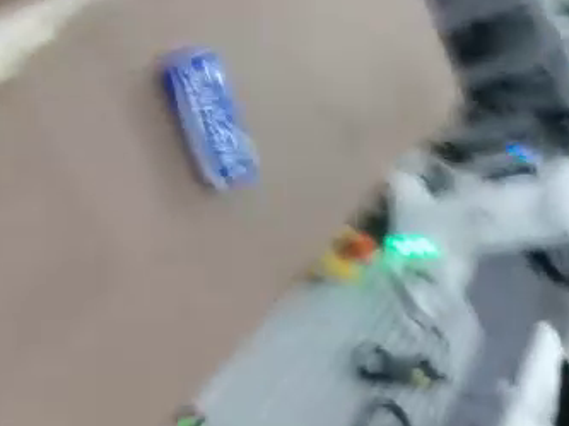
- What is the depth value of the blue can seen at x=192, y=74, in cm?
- about 54.7 centimetres
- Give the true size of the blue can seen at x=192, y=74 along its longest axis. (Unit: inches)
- about 5.5 inches
